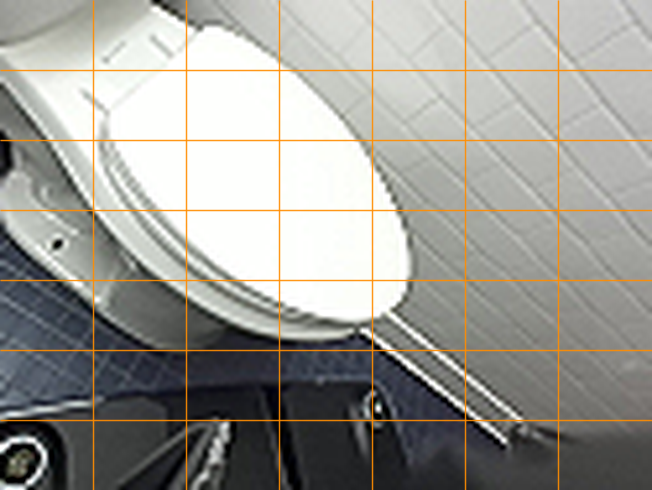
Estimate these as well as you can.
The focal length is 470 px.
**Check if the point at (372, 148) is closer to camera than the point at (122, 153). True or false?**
false

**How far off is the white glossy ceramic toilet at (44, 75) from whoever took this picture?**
48.7 cm

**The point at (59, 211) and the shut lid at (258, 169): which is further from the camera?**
the point at (59, 211)

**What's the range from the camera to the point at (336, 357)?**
118.6 cm

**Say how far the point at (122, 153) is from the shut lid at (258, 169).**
16.7 cm

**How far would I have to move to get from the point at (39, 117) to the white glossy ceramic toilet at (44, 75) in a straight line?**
4.6 cm

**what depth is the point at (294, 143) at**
63.7 cm

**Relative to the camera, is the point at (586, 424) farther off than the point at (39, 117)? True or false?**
true

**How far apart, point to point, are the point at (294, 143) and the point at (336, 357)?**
69.6 cm

